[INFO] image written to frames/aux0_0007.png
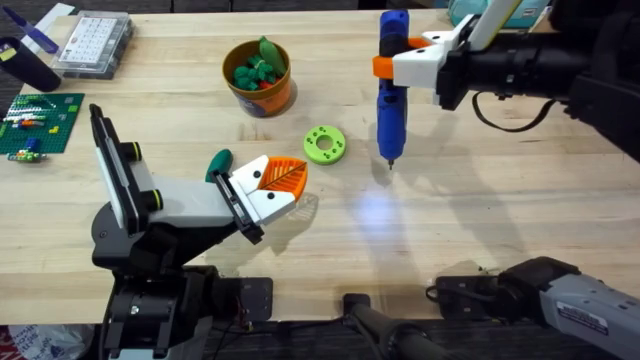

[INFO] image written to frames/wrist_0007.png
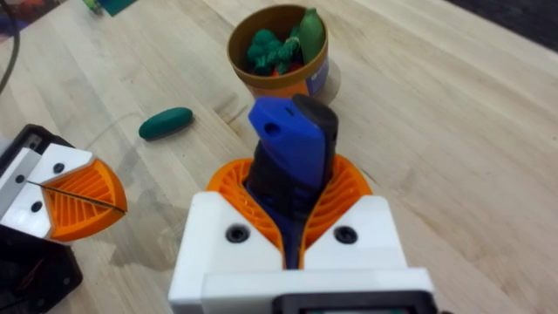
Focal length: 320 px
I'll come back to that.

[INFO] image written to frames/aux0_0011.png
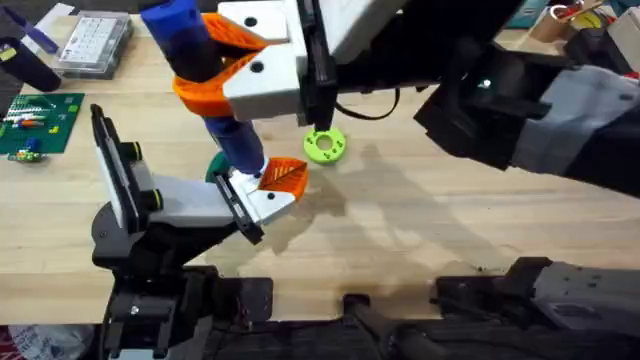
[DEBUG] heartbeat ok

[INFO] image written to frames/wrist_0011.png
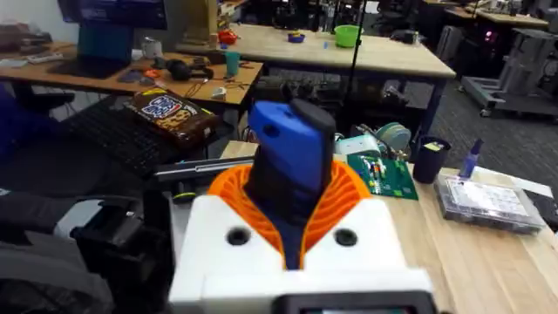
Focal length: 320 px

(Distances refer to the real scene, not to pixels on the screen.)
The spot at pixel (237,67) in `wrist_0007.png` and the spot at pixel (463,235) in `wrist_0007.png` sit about 35.6 centimetres from each other.
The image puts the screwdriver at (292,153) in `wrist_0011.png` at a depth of 15.7 centimetres.
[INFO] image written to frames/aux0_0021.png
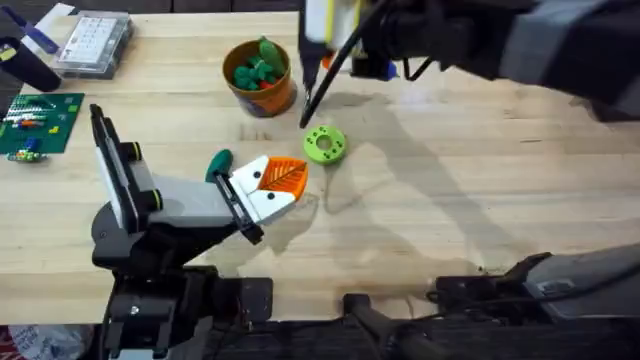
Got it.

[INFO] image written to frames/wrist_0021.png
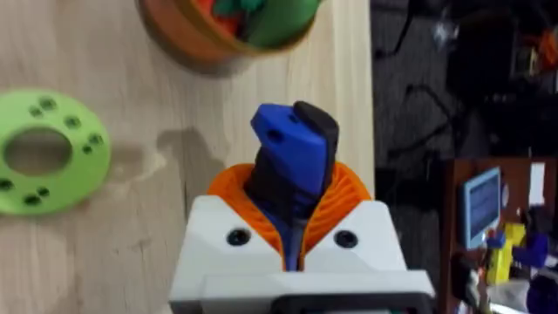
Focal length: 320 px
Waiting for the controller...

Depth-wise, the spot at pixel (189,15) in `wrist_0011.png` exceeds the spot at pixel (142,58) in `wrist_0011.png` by 34.2 centimetres.
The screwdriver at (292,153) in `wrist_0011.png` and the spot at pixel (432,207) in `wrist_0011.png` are 67.7 centimetres apart.
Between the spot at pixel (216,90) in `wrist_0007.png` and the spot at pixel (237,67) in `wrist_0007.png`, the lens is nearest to the spot at pixel (237,67) in `wrist_0007.png`.
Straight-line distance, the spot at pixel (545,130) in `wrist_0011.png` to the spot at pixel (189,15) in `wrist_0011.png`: 351.0 centimetres.
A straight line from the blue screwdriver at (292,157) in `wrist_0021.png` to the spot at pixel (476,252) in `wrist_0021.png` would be 123.9 centimetres long.
